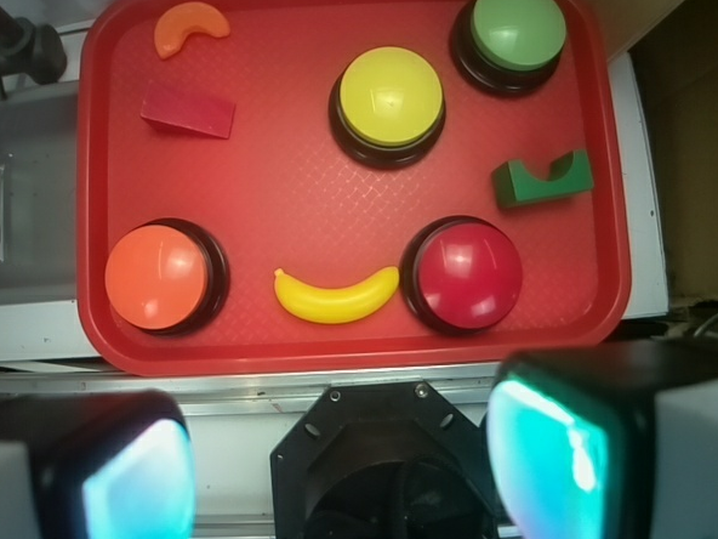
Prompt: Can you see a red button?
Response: Yes

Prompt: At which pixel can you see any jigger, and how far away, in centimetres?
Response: No jigger visible

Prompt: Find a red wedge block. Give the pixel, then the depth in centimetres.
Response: (189, 113), 28.8 cm

